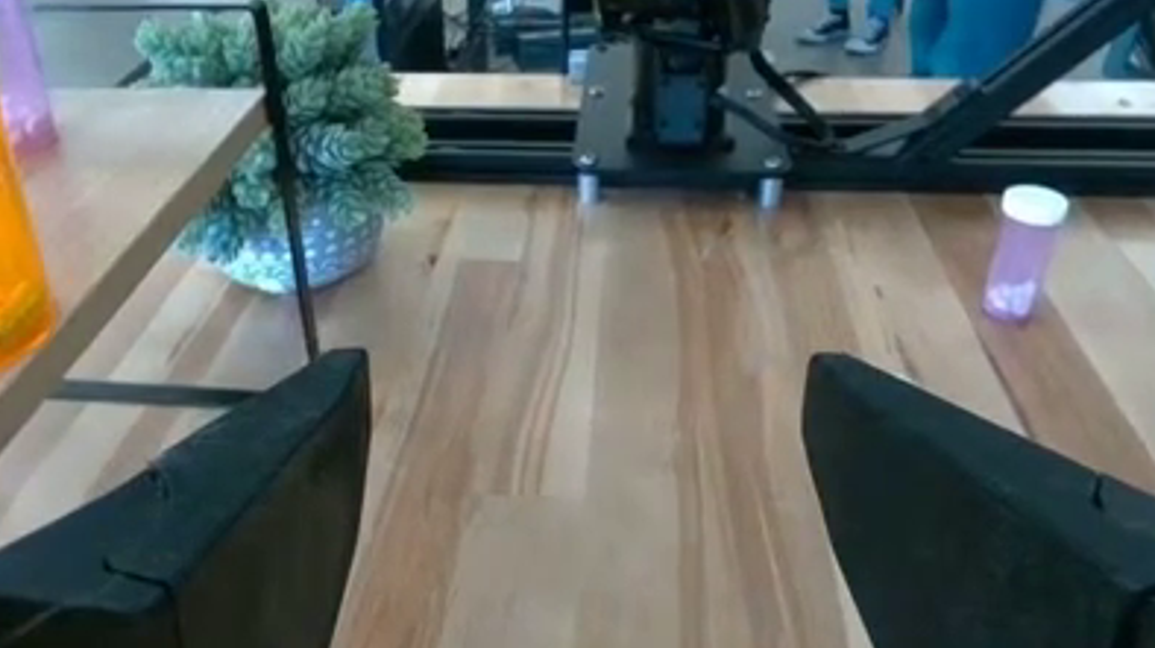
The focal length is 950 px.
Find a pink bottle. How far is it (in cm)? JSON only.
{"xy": [1030, 200], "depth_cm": 42.9}
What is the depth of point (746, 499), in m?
0.359
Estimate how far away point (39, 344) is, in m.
0.215
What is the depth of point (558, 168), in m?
0.585
